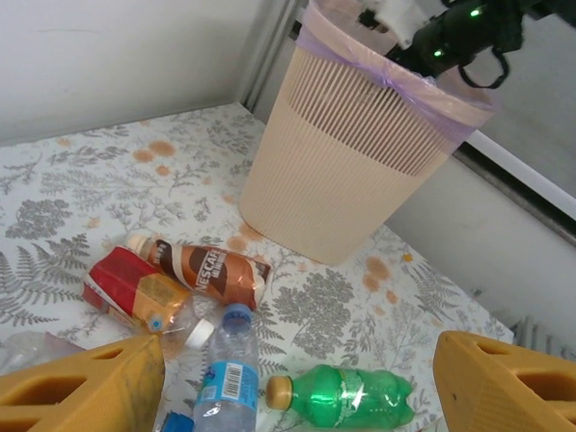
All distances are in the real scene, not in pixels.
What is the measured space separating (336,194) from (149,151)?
0.305 metres

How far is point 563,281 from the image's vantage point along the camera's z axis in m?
0.705

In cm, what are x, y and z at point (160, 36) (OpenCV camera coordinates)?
(-21.1, -29.9, 62.4)

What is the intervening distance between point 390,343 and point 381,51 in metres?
0.408

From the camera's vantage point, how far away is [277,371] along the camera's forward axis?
42.5 centimetres

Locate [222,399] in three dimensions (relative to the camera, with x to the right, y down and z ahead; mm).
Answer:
(-53, 148, 305)

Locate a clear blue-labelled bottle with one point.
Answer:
(228, 374)

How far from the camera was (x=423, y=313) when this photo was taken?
1.958ft

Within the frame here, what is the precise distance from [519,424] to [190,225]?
490 mm

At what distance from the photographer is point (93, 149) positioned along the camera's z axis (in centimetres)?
53.9

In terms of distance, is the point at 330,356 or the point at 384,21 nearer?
the point at 384,21

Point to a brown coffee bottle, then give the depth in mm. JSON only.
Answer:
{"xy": [208, 274], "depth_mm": 415}

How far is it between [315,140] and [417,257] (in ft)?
1.221

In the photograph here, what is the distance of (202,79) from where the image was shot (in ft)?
2.535

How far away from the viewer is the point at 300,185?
1.580 feet

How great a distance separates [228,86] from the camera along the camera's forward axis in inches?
33.70

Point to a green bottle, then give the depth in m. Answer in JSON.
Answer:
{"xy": [347, 395], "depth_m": 0.372}

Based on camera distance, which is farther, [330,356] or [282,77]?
[282,77]

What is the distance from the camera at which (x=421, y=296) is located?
626 mm

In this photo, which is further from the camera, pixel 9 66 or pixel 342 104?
pixel 9 66
